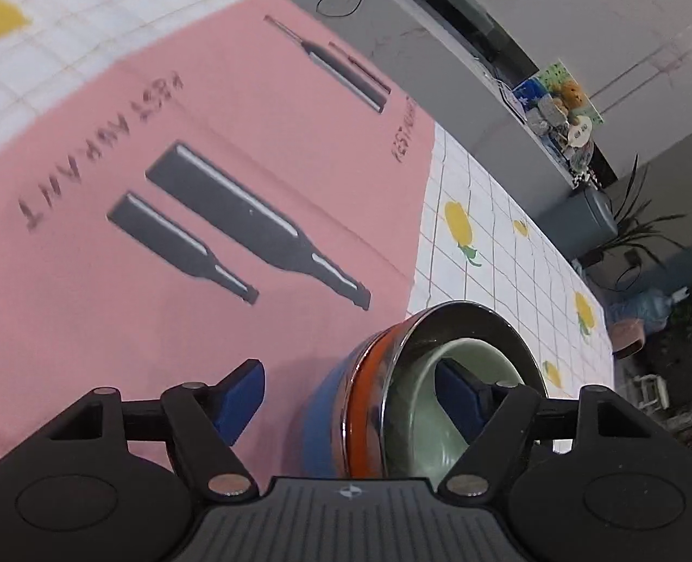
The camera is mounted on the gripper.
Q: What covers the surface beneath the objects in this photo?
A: The surface is covered by a white grid-patterned cloth with yellow fruit motifs, with a pink mat decorated with dark bottle shapes on top.
Q: Estimate depth: the tabletop near [511, 261]. Use cm.
A: 46.9 centimeters
Q: Which one is more distant from the lens: the pink placemat near [76, 288] or the surface at [616, 256]?
A: The surface at [616, 256]
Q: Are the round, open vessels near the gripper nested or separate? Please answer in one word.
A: Nested
Q: Estimate how far from the lens the surface at [290, 537] is. Use cm.
A: 4.8 centimeters
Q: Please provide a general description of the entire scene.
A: A black gripper with blue pads is positioned around a group of round vessels, including a pale green one inside a shiny metallic rim, with orange and blue also visible on the outside. They are on a pink mat printed with dark bottle shapes, which lies over a white grid-patterned cloth. In the background, there are a shelf holding assorted items, a plant with long leaves and a grey wall.
